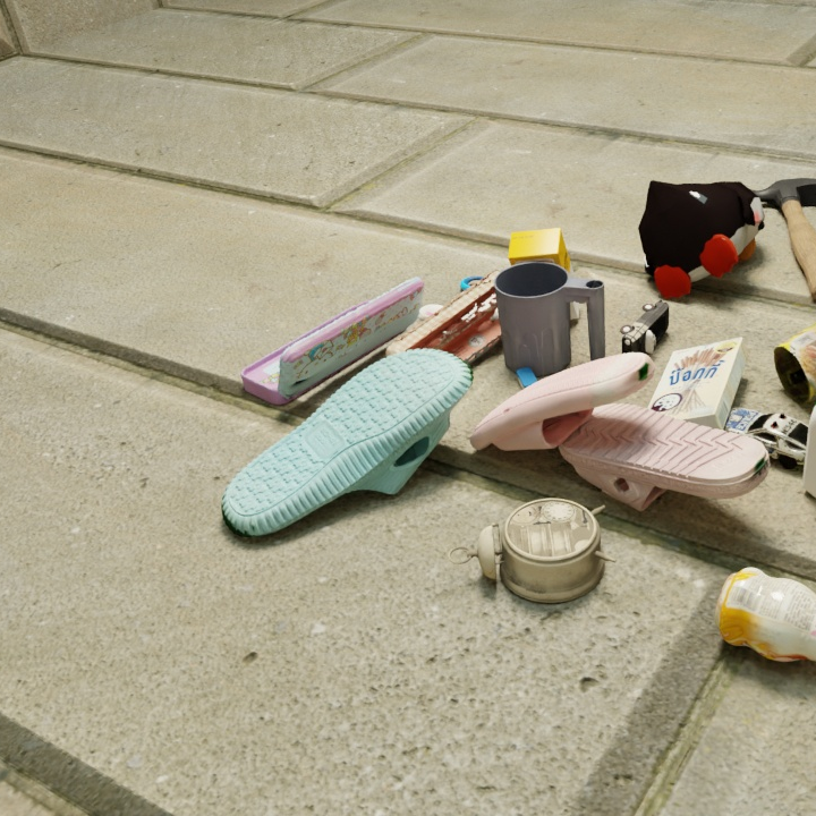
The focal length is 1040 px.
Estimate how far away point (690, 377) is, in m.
1.065
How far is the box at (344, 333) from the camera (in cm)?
120.0
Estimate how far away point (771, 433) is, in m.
0.998
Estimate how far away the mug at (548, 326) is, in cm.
116.1
